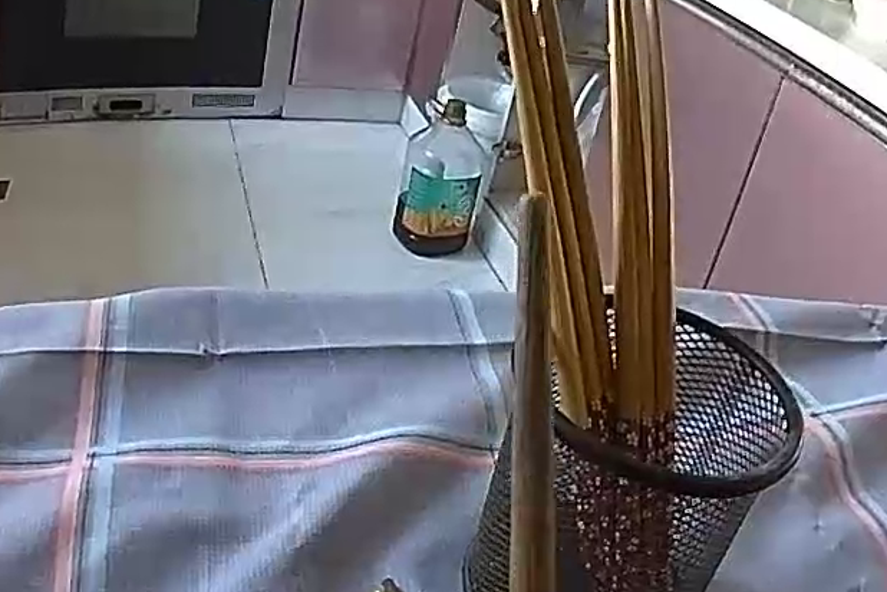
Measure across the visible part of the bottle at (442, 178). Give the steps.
Physical size ≈ 34.1 cm
Edges: (426, 254), (459, 100)
Size in the image = √((459 − 426)² + (254 − 100)²) = 157 px
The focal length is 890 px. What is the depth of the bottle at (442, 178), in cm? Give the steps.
Depth = focal length × physical size / size in the image = 890 × 34.1 / 157 = 193.3 cm
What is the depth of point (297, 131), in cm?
227.4
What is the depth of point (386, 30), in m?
2.249
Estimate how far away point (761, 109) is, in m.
1.066
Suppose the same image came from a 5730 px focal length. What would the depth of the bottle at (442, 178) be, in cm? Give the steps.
Depth = focal length × physical size / size in the image = 5730 × 34.1 / 157 = 1244.5 cm
